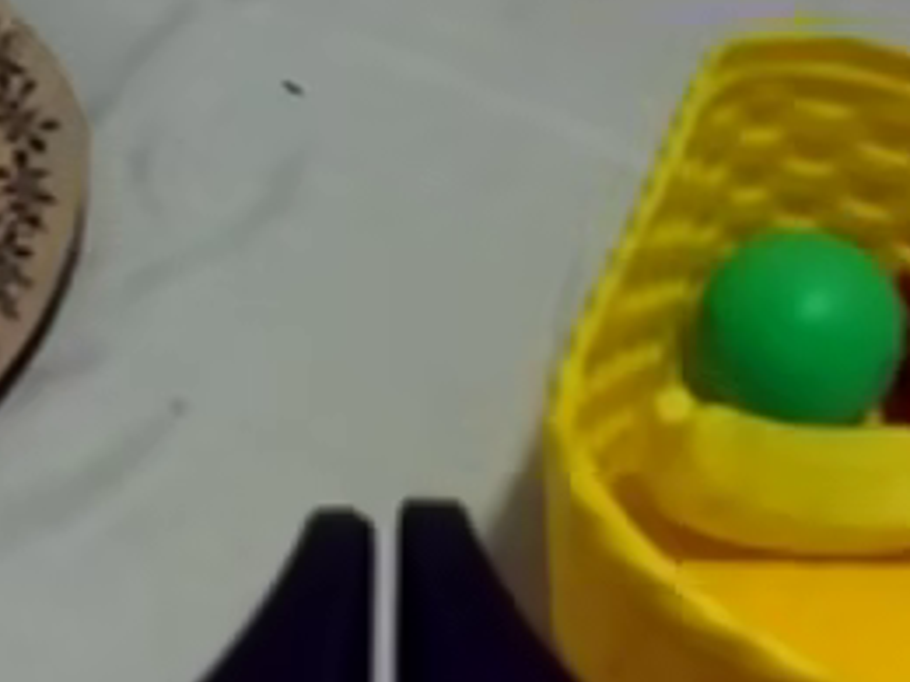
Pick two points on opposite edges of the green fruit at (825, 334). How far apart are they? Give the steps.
Real size ~ 6.4 cm
Opposite edges: (704, 294), (900, 359)
Apparent size = sqrt((900 - 704)**2 + (359 - 294)**2) = 206 px
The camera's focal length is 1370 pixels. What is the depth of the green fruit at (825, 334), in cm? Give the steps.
Distance from the camera = focal length * real size / apparent size = 1370 * 6.4 / 206 = 42.6 cm
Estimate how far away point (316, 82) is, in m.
0.510
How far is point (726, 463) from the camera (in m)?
0.369
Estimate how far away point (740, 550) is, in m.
0.395
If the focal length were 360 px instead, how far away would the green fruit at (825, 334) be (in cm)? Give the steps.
Distance from the camera = focal length * real size / apparent size = 360 * 6.4 / 206 = 11.2 cm
